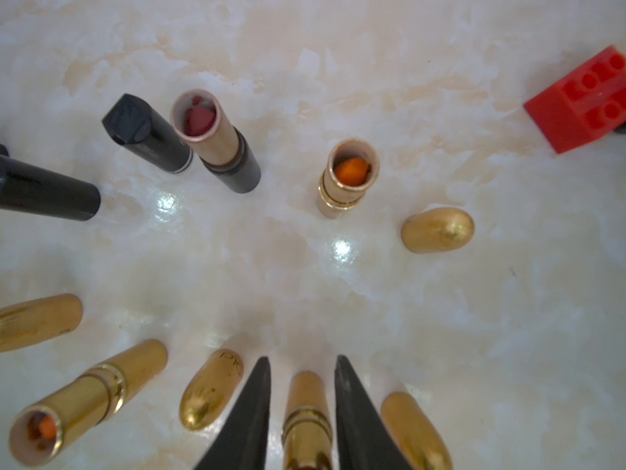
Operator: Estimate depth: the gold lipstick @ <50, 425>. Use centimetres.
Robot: about 8.1 centimetres
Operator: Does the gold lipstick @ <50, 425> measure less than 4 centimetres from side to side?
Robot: yes
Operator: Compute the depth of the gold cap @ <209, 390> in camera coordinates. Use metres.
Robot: about 0.103 metres
